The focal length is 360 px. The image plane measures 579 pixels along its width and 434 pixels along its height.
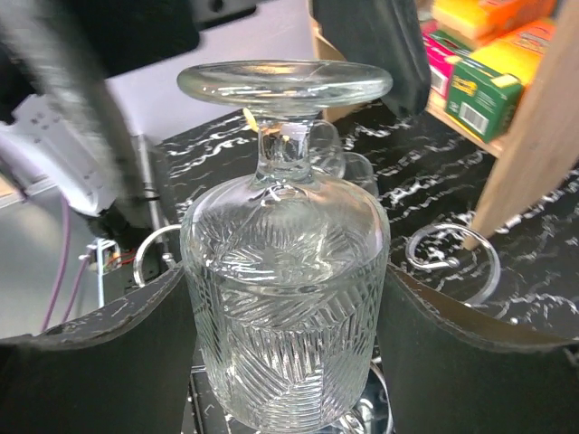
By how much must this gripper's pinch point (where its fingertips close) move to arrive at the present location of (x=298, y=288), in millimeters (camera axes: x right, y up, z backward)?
(3, 1, 51)

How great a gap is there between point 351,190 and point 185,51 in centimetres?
8.5

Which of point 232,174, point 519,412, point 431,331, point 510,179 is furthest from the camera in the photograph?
point 232,174

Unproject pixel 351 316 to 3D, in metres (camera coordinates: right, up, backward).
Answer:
(0.018, -0.030, -0.109)

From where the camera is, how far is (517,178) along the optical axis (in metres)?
0.432

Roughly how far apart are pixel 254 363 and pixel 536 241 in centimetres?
57.7

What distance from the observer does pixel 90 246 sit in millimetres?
693

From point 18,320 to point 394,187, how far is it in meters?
0.722

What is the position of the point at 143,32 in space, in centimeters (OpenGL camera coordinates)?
(-5.4, 6.8, -12.6)

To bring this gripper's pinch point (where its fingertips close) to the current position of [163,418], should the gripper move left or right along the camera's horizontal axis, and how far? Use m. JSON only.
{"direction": "left", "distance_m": 0.035}

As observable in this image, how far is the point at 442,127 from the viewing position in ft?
2.295

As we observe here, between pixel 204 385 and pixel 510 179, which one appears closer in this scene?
pixel 510 179

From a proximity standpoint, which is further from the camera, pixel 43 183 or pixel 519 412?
pixel 43 183

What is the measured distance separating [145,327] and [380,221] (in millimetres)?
74

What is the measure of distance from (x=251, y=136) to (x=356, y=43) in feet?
2.286

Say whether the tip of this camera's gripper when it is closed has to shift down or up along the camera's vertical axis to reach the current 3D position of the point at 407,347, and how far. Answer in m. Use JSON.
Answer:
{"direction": "down", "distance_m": 0.018}

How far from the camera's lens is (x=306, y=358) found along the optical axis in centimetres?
11.0

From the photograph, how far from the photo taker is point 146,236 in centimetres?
66.9

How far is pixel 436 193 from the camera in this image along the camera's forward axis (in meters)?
0.620

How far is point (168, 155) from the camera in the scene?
803 mm

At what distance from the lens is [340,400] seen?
0.126m

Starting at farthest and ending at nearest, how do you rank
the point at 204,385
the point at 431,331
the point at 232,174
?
the point at 232,174 → the point at 204,385 → the point at 431,331

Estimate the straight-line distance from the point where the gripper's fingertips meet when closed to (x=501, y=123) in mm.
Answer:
333

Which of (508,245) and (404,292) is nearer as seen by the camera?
(404,292)

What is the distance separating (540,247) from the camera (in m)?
0.534

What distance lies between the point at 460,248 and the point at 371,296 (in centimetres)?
50.5

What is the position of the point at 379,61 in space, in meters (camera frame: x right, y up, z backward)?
(0.025, 0.046, -0.102)
